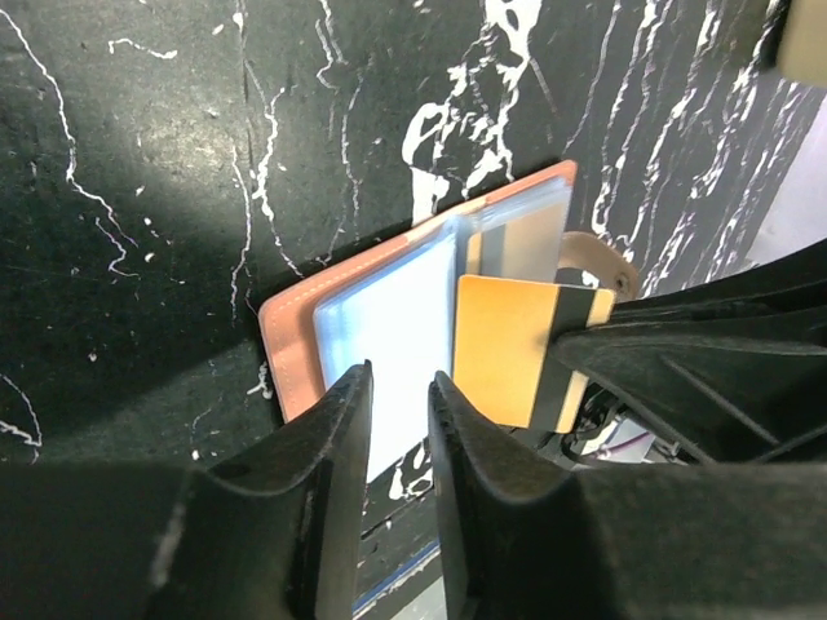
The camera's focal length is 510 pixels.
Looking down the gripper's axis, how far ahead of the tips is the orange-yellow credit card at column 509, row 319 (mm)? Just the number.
39
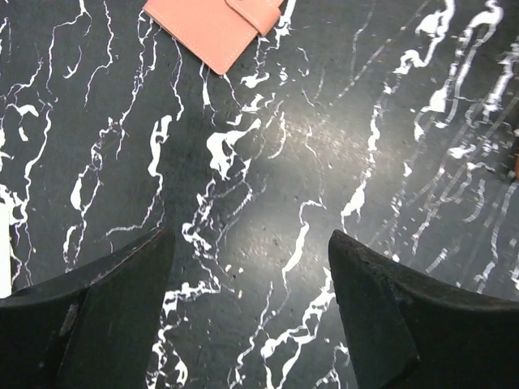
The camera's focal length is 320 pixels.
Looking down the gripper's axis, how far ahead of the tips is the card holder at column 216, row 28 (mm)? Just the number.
165
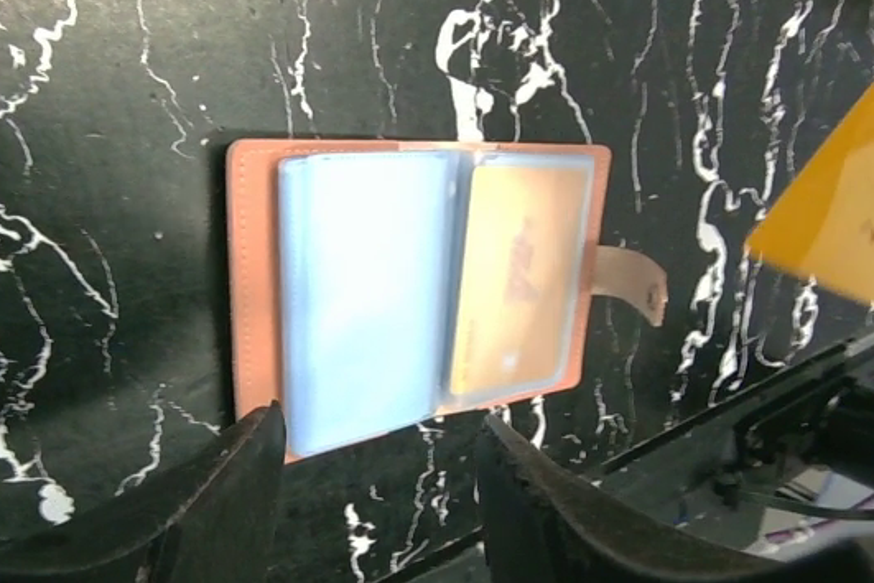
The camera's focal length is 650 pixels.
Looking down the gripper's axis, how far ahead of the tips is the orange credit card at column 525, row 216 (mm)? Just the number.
107
